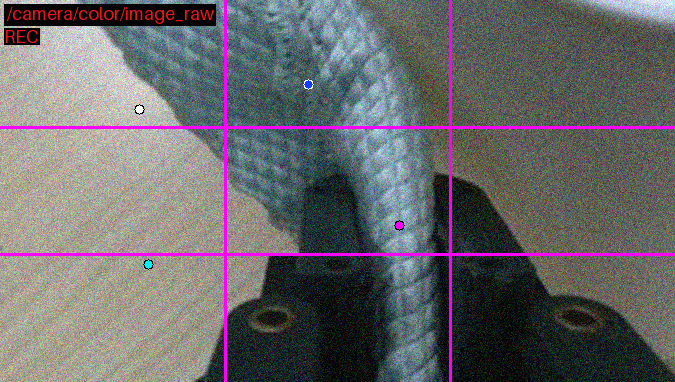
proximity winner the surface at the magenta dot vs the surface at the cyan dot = surface at the magenta dot
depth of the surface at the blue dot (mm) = 93
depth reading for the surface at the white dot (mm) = 286
